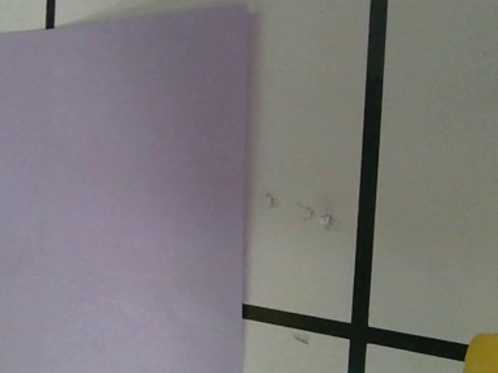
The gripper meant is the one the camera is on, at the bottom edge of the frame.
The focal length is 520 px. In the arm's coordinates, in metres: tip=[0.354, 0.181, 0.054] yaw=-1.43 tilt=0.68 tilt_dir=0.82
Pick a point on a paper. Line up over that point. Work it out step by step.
Paper: pixel (38, 187)
Where the gripper would land: (281, 317)
Error right in the image ≈ -0.080 m
Error up in the image ≈ 0.036 m
Image right, in the arm's axes = (cos(yaw), sin(yaw)) = (cos(-1.43), sin(-1.43)) = (0.140, -0.990)
Image up, in the arm's axes = (-sin(yaw), cos(yaw)) = (0.990, 0.140)
Move = error right × image right + error up × image up = -0.080 × (0.140, -0.990) + 0.036 × (0.990, 0.140) = (0.024, 0.084) m
Goal = tip + move = (0.354, 0.181) + (0.024, 0.084) = (0.378, 0.265) m
Distance to move = √(0.024² + 0.084²) = 0.087 m
Lined up already (within 0.02 m)? 0.087 ≥ 0.02, so no
